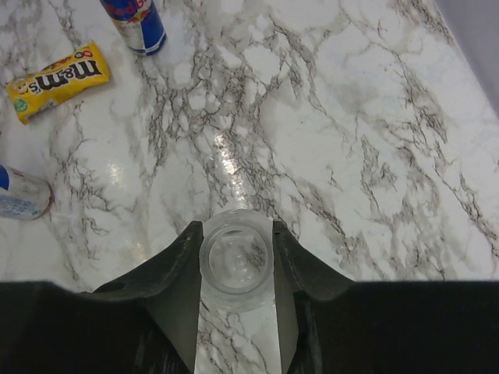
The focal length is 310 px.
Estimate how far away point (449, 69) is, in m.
0.389
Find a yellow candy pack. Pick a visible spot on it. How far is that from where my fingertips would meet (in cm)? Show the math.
Where the fingertips would meet: pixel (239, 229), depth ≈ 14.9 cm
Yellow candy pack: pixel (45, 89), depth ≈ 35.7 cm
Ahead = object depth − fingertip depth = 35.7 − 14.9 = 20.8 cm
Right of the fingertips ≈ -23.7 cm
Down from the fingertips ≈ -13.7 cm
Total distance = √(ahead² + right² + down²) = √(20.8² + (-23.7)² + (-13.7)²) = 34.4 cm
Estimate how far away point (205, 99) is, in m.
0.382
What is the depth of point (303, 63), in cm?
39.2
